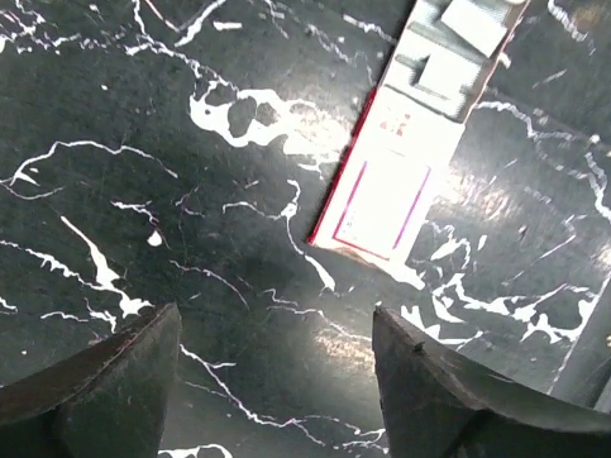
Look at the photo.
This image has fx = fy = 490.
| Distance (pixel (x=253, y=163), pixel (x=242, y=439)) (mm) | 125 |
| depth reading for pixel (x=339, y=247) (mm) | 204 |
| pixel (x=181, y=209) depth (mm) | 205 |
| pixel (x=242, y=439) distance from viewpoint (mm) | 221 |
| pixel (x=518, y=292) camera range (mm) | 227 |
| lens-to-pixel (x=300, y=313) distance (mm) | 216 |
